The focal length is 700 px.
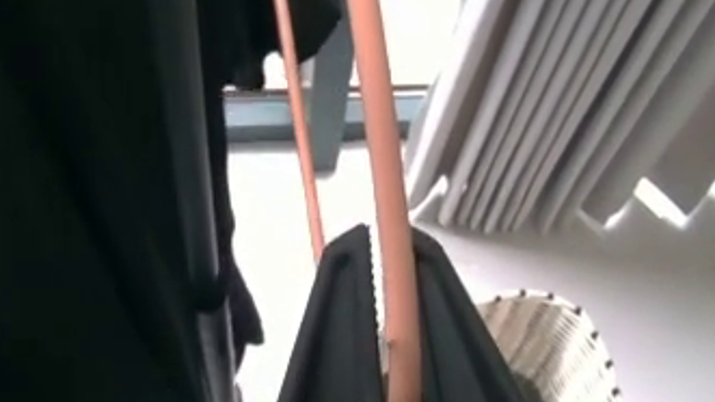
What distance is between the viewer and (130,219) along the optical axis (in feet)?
1.215

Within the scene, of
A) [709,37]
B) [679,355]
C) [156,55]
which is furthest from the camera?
[679,355]

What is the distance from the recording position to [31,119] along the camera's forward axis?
0.306m

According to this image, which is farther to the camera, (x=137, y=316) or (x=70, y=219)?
(x=137, y=316)

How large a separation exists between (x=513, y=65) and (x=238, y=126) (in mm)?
626

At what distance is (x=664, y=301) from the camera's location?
4.598 ft

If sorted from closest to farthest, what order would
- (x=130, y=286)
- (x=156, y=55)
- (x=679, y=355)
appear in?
(x=156, y=55) → (x=130, y=286) → (x=679, y=355)

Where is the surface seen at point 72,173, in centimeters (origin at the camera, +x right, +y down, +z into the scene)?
(-14.0, -1.3, 33.7)

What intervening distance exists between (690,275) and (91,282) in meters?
1.345

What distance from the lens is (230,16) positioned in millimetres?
364

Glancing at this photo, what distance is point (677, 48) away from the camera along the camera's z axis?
105.4 centimetres

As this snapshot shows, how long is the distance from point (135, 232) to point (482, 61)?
81.0 centimetres

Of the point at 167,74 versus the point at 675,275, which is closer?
the point at 167,74

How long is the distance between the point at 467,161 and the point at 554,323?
45.4cm

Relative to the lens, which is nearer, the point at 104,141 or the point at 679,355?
the point at 104,141

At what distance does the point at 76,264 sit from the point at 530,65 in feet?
2.737

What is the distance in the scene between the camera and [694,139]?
1.354 metres

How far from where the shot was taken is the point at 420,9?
1.306 metres

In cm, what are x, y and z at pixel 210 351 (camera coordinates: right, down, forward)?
(-10.7, 10.9, 49.6)

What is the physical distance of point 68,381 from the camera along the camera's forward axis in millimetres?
431

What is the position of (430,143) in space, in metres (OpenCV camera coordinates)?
(0.124, -0.096, 1.224)

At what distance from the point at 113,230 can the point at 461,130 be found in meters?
0.926

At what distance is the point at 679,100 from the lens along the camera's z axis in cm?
118.0
